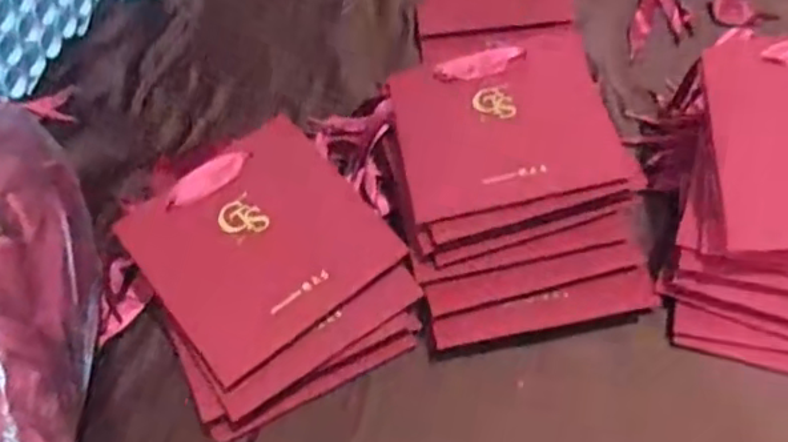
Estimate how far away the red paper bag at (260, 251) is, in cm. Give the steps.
Opposite edges: (167, 309), (344, 177)
Physical span ≈ 14.3 cm
Apparent span = √((344 − 167)² + (309 − 177)²) = 221 px
Focal length ≈ 770 px
Depth = focal length × physical span ÷ apparent span = 770 × 14.3 ÷ 221 = 49.8 cm
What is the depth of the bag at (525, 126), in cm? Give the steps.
Opposite edges: (397, 189), (613, 128)
Physical span ≈ 15.6 cm
Apparent span = √((613 − 397)² + (189 − 128)²) = 224 px
Depth = focal length × physical span ÷ apparent span = 770 × 15.6 ÷ 224 = 53.6 cm
